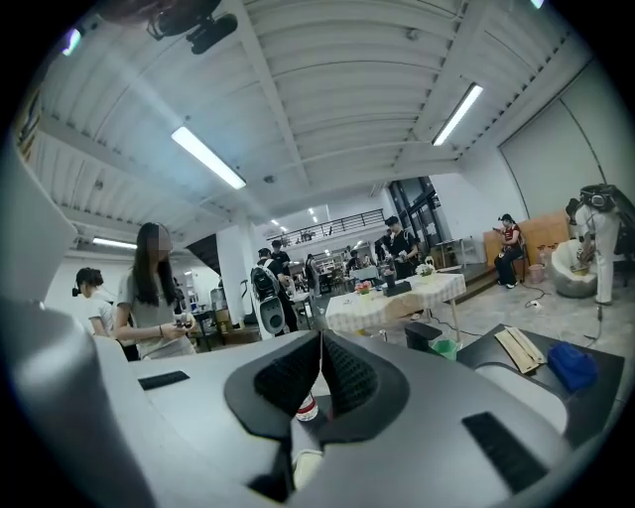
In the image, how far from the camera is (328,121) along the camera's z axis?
1.57 metres

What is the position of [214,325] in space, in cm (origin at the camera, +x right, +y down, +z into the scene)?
(-252.0, 165.0, 295.9)

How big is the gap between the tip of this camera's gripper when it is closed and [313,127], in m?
2.33

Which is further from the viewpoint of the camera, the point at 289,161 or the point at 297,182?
the point at 297,182

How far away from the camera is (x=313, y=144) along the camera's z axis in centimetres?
192.5

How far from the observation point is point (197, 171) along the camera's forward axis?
1684 millimetres

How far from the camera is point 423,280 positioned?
1.40m

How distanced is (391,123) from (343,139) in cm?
78.2

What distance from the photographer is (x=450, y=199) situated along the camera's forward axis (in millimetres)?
3340

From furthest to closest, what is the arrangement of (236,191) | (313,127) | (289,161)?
(236,191)
(289,161)
(313,127)

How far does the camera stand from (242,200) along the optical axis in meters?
2.83

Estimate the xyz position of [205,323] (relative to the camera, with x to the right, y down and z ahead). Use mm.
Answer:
(-2731, 1601, 2888)

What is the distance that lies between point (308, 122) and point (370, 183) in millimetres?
1881

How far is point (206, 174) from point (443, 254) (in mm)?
5961

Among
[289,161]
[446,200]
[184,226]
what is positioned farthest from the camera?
[446,200]

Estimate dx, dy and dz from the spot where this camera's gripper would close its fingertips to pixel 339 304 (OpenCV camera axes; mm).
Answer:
(223, 478, 1526)

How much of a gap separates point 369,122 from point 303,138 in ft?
3.22

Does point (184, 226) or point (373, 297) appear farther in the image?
point (184, 226)

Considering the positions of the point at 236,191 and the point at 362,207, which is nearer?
the point at 236,191

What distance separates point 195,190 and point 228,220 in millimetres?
1031

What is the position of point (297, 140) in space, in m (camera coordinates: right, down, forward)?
(-0.328, -1.635, 1.784)

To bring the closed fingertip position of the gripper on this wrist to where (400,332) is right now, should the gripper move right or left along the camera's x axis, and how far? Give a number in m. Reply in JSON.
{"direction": "right", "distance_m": 1.203}

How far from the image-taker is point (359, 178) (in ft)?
9.35

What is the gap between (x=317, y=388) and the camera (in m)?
1.27

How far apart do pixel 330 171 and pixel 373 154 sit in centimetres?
86.8

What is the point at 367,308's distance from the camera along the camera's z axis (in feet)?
4.36

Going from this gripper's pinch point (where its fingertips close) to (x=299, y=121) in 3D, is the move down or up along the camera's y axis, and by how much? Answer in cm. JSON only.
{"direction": "up", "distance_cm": 173.9}
